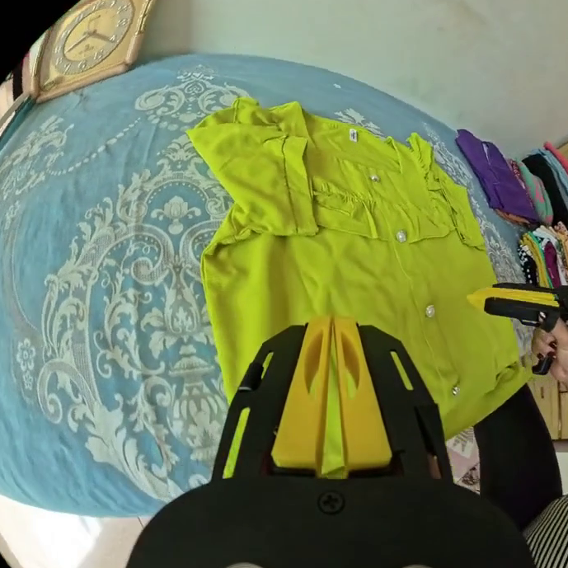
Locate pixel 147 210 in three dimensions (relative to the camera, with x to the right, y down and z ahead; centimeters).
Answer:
(-20.5, -11.4, 31.4)

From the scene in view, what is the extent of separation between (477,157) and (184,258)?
112.1 centimetres

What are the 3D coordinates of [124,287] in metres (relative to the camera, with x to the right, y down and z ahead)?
(-0.206, -0.004, 0.265)

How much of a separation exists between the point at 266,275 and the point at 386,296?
19.0cm

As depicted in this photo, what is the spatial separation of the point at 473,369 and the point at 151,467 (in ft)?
1.817

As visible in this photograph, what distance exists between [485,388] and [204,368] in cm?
53.3

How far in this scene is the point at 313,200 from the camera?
37.9 centimetres

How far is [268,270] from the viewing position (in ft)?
0.995

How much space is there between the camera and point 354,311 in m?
0.315

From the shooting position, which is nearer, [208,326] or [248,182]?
[208,326]

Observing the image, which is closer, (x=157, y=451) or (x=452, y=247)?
(x=157, y=451)

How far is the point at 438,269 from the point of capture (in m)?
0.402

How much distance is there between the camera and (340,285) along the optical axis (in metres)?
0.326

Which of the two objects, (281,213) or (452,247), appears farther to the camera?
(452,247)

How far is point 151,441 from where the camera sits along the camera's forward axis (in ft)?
0.658

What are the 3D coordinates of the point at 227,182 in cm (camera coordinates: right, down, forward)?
(-8.8, -15.1, 33.2)

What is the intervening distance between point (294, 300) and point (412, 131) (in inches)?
29.27

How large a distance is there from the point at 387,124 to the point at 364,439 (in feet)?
2.701

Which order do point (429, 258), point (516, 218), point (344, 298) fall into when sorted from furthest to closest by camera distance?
point (516, 218), point (429, 258), point (344, 298)

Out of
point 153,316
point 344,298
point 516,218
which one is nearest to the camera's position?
point 153,316

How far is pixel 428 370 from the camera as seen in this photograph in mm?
309

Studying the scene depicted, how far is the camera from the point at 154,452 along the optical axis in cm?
19.6

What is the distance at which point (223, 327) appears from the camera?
0.265 meters
